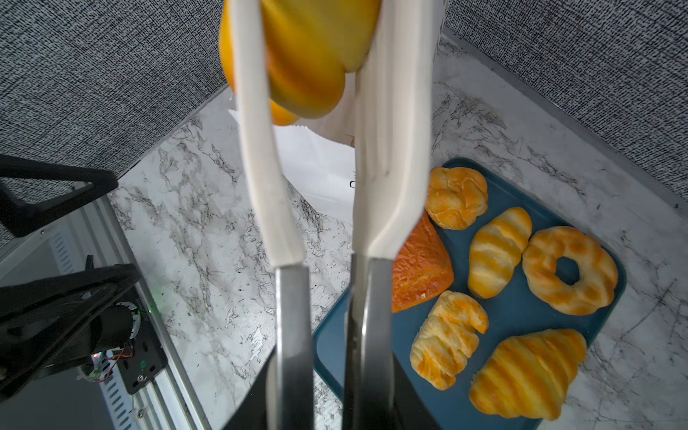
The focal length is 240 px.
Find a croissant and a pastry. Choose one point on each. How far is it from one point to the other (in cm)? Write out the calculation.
Croissant: pixel (521, 382), depth ≈ 27.4 cm
Pastry: pixel (445, 342), depth ≈ 29.5 cm
Difference across the image ≈ 8.4 cm
Depth difference = 29.5 - 27.4 = 2.1 cm
Total distance = sqrt(difference across the image^2 + depth difference^2) = sqrt(8.4^2 + 2.1^2) = 8.7 cm
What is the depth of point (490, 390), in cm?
29.0
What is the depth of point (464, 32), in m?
0.458
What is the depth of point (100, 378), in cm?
39.8
